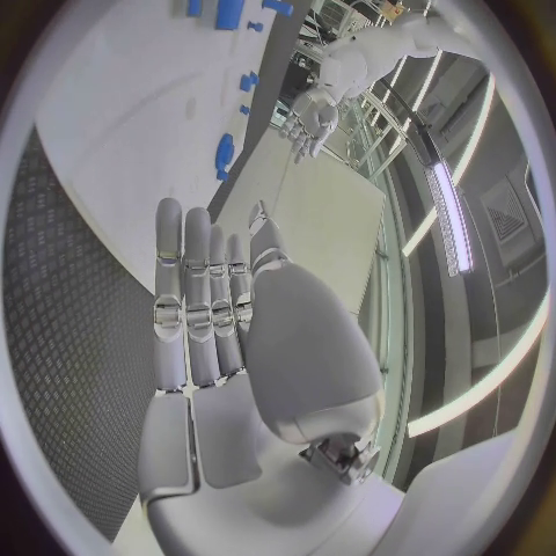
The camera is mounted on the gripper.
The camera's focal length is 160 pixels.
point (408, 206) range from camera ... 181 cm.
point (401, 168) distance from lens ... 195 cm.
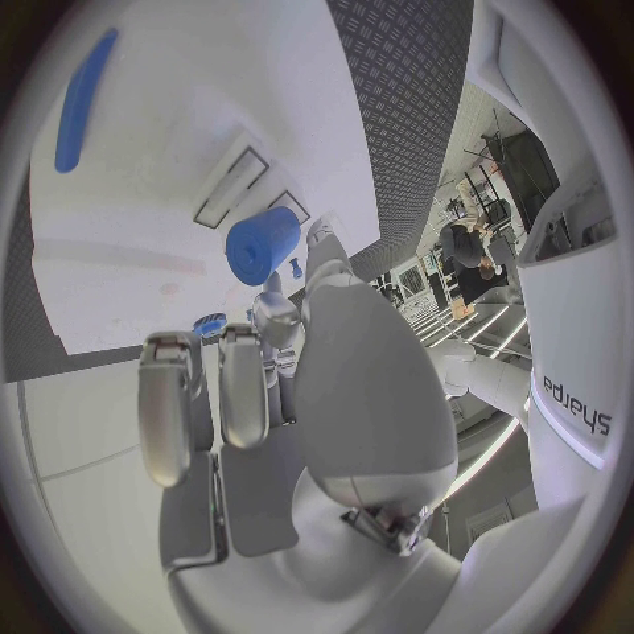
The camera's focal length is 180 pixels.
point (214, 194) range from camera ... 9 cm.
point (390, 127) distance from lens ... 11 cm.
